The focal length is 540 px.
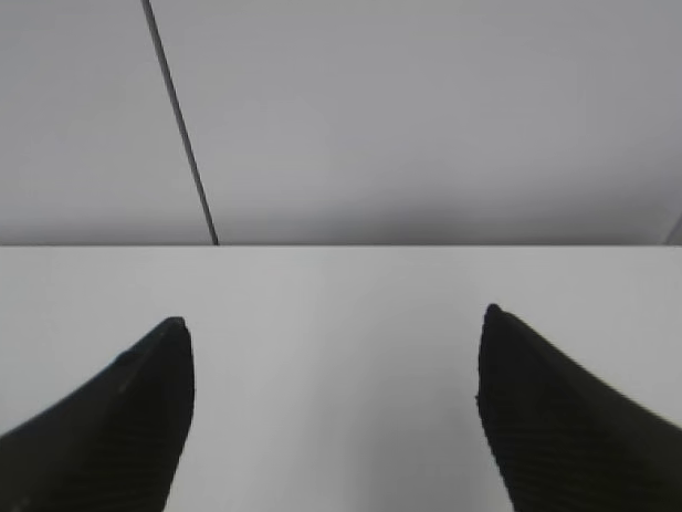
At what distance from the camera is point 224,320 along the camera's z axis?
1.235 feet

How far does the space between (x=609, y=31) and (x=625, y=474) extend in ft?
1.138

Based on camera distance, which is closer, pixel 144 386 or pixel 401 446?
pixel 144 386

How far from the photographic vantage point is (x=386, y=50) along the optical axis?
0.345 metres

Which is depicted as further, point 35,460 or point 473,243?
point 473,243

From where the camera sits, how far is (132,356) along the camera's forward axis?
9.9 cm

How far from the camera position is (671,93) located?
376 mm

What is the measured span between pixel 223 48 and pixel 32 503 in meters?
0.327

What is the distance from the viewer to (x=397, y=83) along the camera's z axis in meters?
0.365

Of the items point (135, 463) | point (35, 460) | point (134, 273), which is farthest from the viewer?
point (134, 273)

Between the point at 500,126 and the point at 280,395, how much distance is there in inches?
9.63

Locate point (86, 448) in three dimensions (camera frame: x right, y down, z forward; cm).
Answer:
(-3.4, 2.6, 7.4)

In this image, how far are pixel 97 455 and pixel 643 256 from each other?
0.415 meters

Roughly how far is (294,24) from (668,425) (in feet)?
1.023

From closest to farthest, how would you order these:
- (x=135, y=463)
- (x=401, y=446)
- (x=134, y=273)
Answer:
1. (x=135, y=463)
2. (x=401, y=446)
3. (x=134, y=273)

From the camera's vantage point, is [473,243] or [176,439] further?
[473,243]

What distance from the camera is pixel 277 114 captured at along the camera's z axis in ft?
1.258

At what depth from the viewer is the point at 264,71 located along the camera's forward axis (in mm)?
356

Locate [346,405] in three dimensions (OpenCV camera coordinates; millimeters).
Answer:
(3, 91, 334)

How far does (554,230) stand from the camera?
48.4 cm

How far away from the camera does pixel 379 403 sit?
0.334 m

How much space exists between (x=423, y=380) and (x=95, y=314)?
0.755 feet

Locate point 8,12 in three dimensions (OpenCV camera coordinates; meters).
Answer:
(-0.200, -0.146, 0.323)
